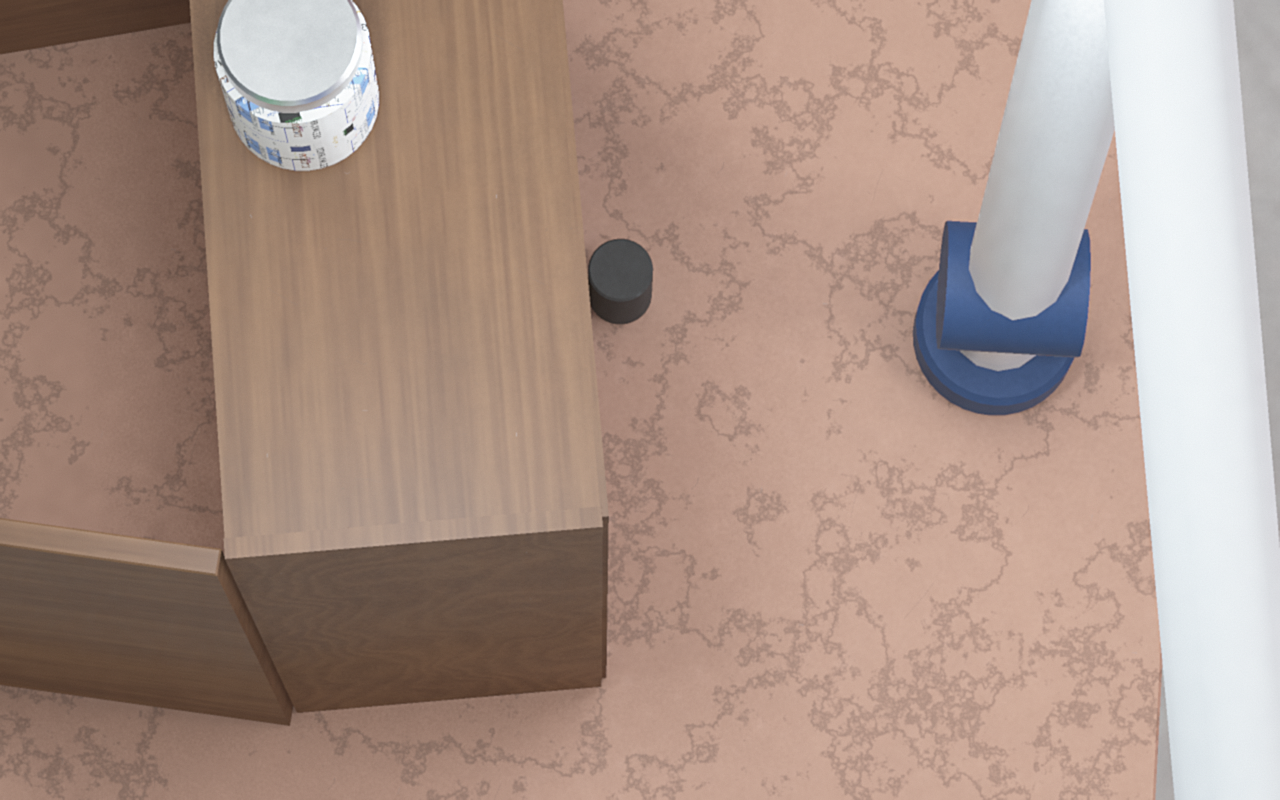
front-most of the cylinder near (620, 281), the jar near (297, 79):
the jar
estimated depth of pixel (789, 432):
245 centimeters
depth to pixel (226, 145):
199 centimeters
depth of pixel (290, 552):
194 centimeters
viewer distance to pixel (453, 221):
198 centimeters
pixel (402, 663) depth (from camera):
227 centimeters
depth of pixel (57, 318):
247 centimeters
pixel (974, 339) distance to camera:
233 centimeters
